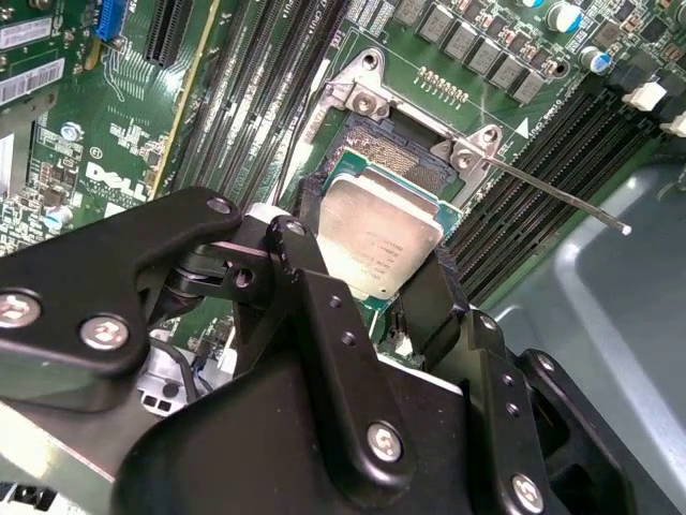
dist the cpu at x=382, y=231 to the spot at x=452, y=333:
4.3 cm
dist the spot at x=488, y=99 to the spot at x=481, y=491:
13.8 cm
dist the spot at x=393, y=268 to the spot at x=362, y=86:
6.8 cm
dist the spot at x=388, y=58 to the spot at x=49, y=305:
13.5 cm
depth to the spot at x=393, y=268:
15.6 cm
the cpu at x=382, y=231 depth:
14.7 cm
